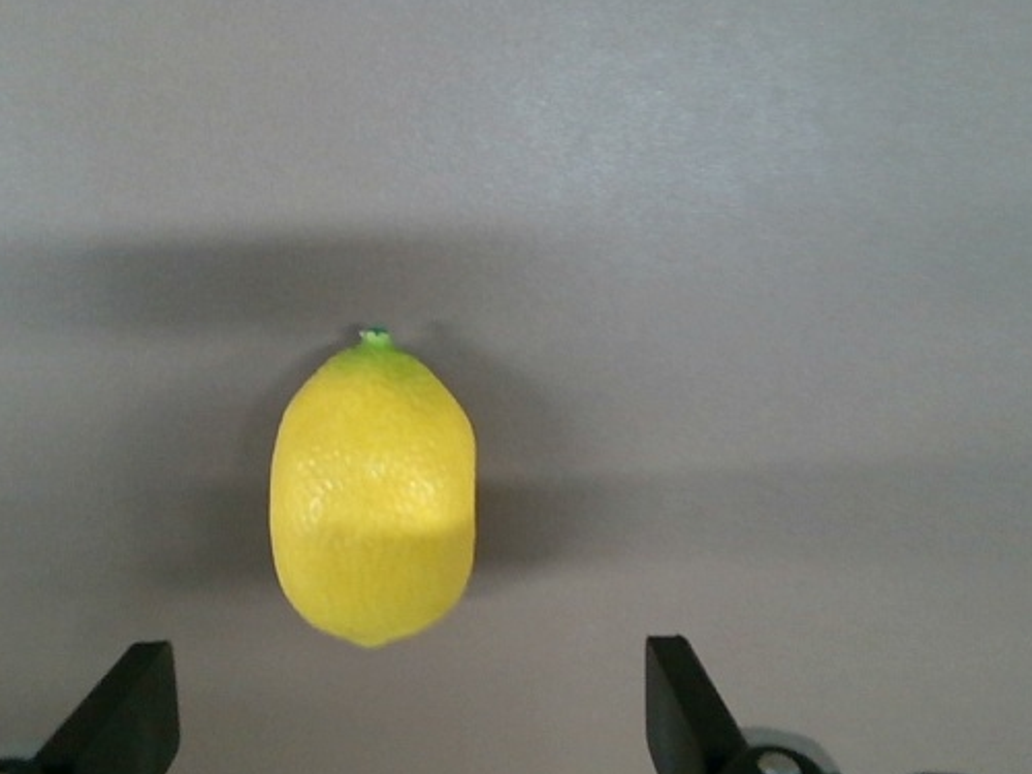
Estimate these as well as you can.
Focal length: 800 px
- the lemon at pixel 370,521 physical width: 0.06 meters.
